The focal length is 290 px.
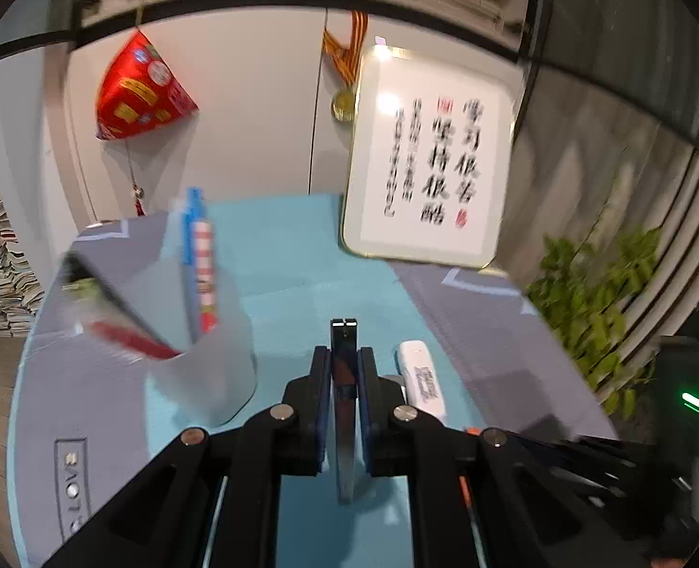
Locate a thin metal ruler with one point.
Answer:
(344, 353)

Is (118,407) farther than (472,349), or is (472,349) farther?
(472,349)

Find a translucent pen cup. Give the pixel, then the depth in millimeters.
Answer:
(203, 353), 124 millimeters

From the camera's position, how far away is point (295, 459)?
65mm

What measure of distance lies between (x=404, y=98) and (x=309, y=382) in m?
0.30

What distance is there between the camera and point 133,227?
314 mm

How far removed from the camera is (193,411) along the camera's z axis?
0.498ft

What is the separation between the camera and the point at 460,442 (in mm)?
69

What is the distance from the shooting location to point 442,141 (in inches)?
11.21

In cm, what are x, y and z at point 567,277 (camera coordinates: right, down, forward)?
(41.4, -1.1, 43.9)

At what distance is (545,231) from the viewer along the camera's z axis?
0.68m

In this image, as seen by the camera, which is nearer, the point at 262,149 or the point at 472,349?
the point at 472,349

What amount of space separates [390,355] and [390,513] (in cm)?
12.8

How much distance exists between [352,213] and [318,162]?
33.5cm

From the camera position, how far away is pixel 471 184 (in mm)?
302

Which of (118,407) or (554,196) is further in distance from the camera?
(554,196)

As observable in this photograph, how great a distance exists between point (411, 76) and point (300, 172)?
371mm

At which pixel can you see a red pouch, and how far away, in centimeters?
(139,92), 26.9 centimeters

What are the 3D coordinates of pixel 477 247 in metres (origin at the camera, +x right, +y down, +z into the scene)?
(0.155, -0.044, 0.327)

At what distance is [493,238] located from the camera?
32.4cm
